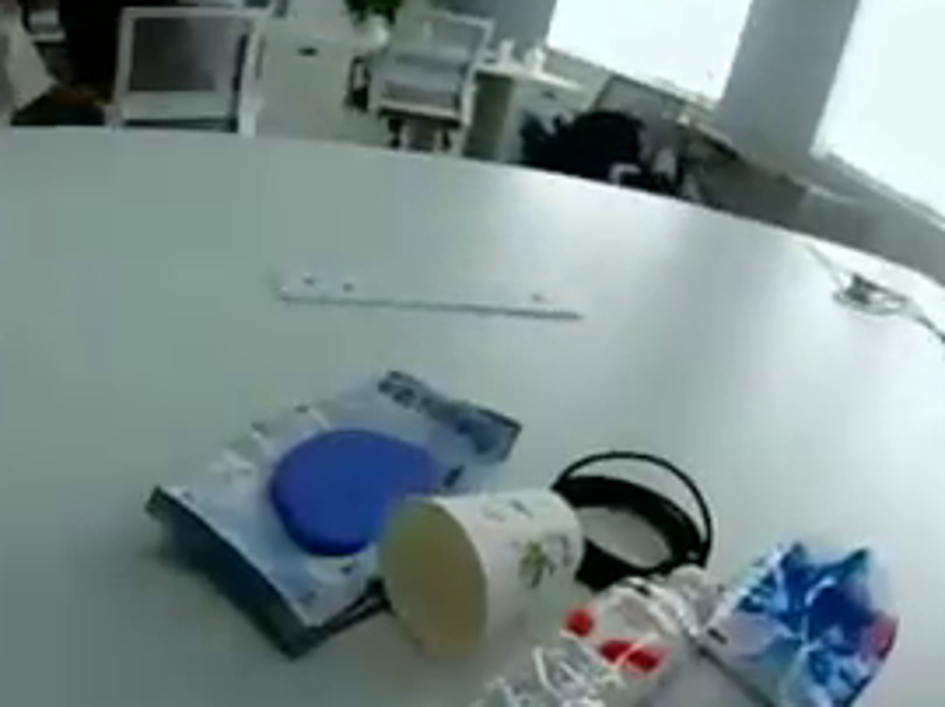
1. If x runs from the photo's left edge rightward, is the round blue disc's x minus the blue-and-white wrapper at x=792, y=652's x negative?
yes
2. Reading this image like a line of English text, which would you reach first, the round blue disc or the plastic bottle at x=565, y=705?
the round blue disc
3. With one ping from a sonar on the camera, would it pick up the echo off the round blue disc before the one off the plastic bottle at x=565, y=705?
no
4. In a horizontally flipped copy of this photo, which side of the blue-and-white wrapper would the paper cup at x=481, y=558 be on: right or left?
right
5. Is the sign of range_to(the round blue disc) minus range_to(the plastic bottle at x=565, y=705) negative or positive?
positive
